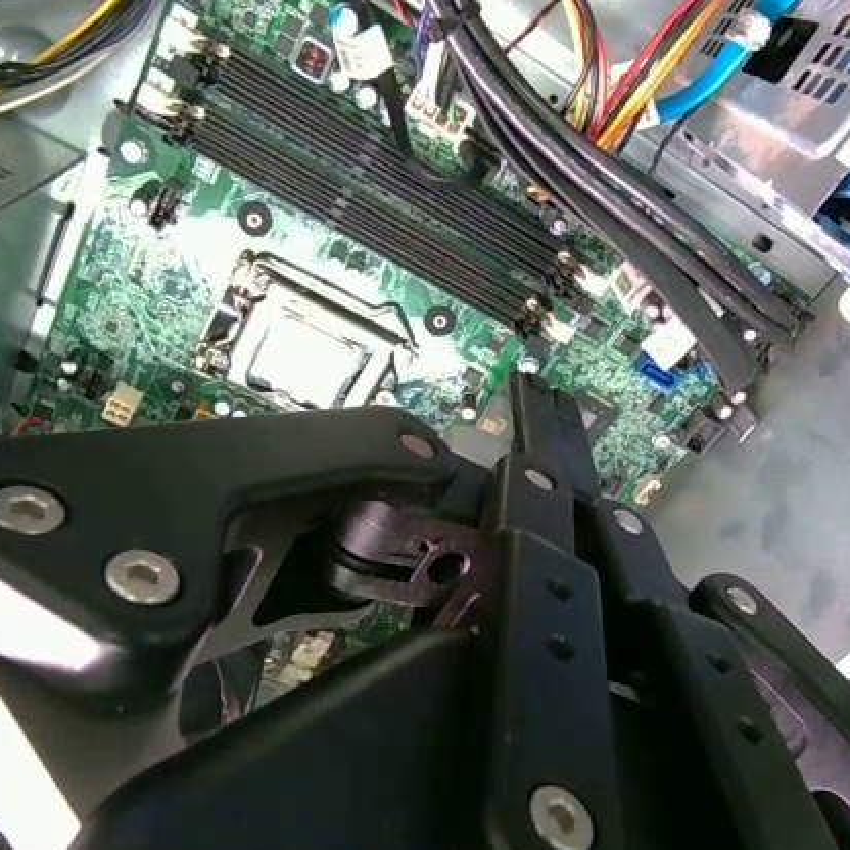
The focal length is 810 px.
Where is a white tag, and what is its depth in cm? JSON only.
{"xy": [364, 50], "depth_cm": 24.4}
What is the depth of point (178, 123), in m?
0.251
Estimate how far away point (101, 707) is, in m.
0.072
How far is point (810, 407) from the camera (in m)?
0.291
